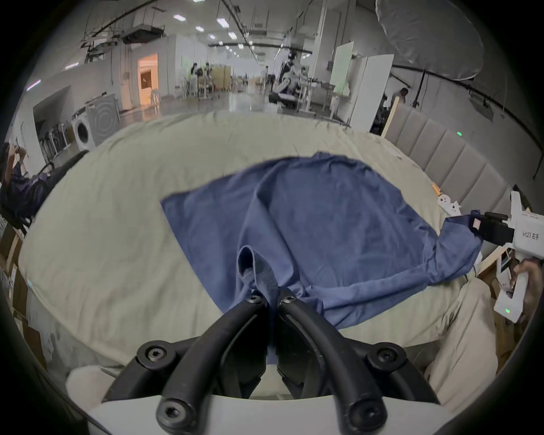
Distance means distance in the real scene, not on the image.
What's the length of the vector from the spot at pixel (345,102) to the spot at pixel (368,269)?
Straight line: 4.2 m.

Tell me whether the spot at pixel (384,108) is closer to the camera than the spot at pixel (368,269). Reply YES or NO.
NO

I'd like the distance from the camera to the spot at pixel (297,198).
0.3 m or so.

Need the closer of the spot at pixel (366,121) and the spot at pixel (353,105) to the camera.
I'd say the spot at pixel (366,121).

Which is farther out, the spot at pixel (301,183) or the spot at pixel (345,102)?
Looks like the spot at pixel (345,102).

